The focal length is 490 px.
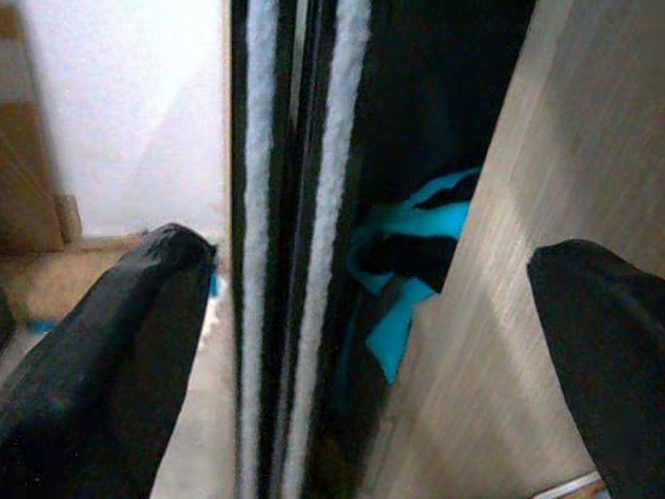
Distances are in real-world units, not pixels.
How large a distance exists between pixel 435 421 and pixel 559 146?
271 mm

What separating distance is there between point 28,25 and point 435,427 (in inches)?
40.00

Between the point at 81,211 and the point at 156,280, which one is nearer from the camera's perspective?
the point at 156,280

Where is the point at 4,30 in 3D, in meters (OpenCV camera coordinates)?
(-0.625, -0.417, 0.918)

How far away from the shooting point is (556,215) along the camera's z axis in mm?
298

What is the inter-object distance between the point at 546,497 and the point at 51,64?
1.100 m

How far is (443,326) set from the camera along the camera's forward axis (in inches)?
14.95

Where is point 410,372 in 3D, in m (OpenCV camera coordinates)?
(0.067, 0.107, 0.429)

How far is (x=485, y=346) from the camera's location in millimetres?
373

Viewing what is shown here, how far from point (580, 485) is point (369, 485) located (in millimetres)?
214

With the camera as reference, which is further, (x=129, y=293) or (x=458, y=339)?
(x=458, y=339)

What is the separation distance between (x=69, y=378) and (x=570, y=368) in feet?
0.267

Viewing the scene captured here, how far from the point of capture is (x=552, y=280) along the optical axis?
0.312ft

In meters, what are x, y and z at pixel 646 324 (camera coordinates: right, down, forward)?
(0.044, 0.011, 0.069)

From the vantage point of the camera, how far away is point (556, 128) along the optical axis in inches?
10.63

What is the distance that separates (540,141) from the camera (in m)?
0.275

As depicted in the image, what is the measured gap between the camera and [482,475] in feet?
1.589

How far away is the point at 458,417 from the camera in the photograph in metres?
0.432

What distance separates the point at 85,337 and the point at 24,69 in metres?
1.133

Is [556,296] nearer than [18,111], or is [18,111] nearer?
[556,296]

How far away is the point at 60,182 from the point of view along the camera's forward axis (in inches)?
44.00

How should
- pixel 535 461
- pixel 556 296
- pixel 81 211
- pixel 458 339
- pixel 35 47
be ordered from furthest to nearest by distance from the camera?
pixel 81 211 > pixel 35 47 > pixel 535 461 > pixel 458 339 > pixel 556 296

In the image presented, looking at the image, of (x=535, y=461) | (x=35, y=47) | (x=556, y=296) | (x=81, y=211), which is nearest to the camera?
(x=556, y=296)
